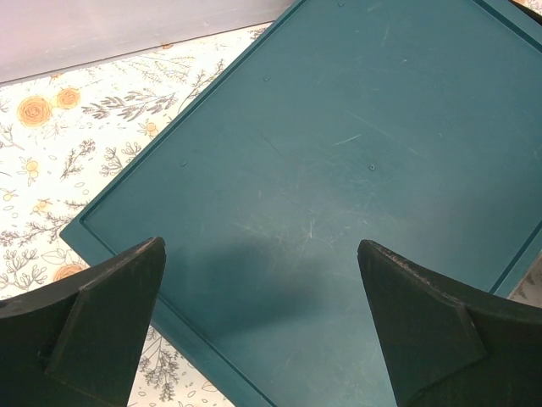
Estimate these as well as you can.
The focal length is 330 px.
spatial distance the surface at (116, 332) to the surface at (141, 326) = 22 mm
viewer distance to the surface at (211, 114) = 217 mm
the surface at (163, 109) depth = 385 mm
